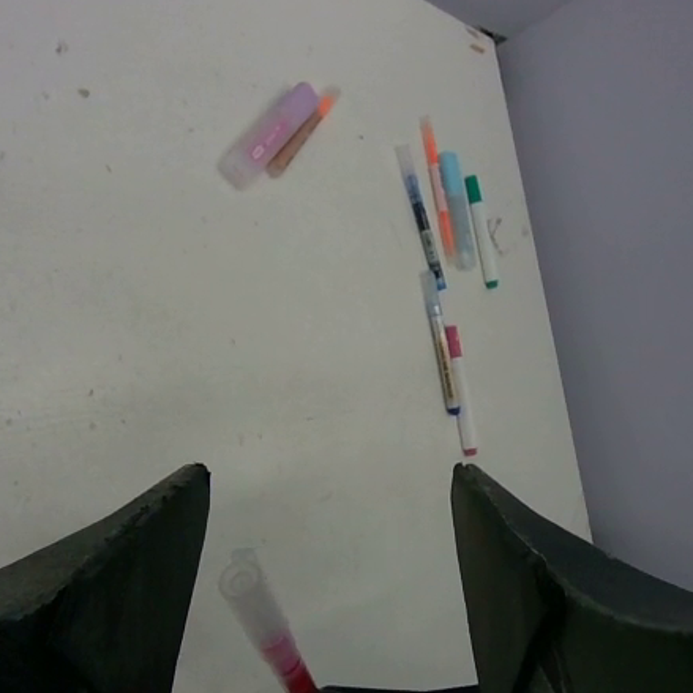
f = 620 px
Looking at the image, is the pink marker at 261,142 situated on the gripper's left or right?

left

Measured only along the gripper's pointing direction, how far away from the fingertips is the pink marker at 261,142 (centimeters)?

33.8 centimeters

